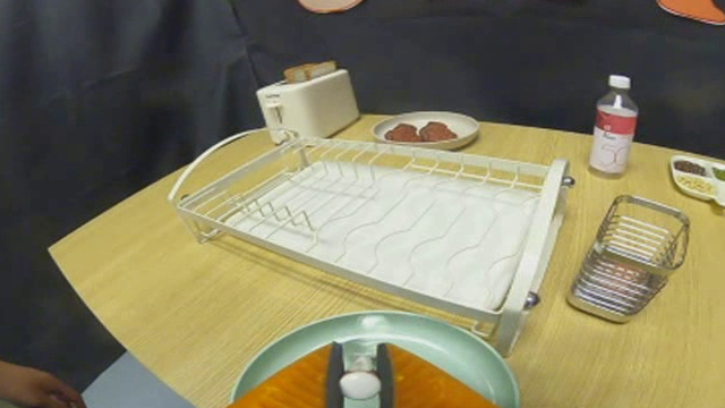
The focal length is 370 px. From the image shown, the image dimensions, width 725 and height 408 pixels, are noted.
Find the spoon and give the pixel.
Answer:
[360, 384]

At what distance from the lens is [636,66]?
0.490 metres

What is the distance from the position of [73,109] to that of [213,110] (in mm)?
444

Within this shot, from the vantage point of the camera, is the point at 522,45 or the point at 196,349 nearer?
the point at 196,349

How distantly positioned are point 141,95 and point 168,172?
30.0 cm

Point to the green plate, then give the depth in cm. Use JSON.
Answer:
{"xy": [471, 357], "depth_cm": 24.2}

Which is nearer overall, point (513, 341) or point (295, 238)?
point (513, 341)

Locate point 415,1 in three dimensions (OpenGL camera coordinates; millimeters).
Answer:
(112, 480, -656)

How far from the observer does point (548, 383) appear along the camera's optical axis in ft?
0.740

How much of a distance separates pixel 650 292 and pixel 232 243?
47.4 centimetres

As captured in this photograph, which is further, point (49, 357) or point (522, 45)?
point (49, 357)

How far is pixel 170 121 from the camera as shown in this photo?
100.9cm

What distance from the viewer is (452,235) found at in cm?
40.3

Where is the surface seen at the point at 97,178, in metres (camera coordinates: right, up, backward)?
(-0.770, 0.097, -0.886)

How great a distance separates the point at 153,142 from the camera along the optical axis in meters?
0.994

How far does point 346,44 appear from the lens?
812mm

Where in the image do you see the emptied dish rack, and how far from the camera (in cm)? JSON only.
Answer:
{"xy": [395, 219], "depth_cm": 44.9}

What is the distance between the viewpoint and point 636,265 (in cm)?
21.9

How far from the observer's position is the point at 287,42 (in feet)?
2.954

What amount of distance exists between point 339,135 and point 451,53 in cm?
30.6
